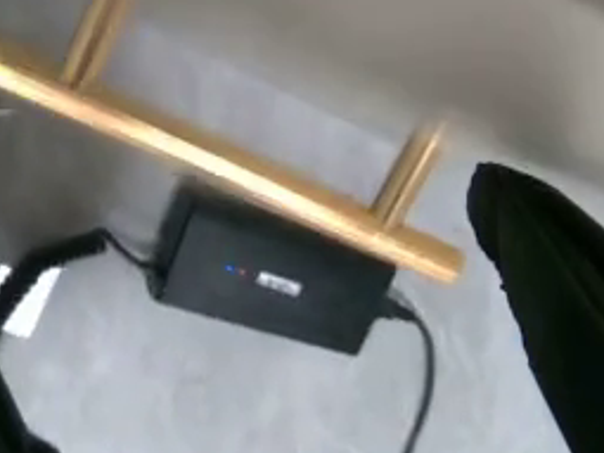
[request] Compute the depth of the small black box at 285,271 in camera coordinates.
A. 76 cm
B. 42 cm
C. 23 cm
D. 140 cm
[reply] A.
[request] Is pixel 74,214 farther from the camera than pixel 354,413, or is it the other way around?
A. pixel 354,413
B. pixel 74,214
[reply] A.
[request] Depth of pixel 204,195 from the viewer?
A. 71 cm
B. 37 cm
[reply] A.
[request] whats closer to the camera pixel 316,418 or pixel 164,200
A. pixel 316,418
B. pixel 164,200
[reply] B.
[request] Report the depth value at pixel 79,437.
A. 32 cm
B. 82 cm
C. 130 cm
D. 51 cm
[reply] B.
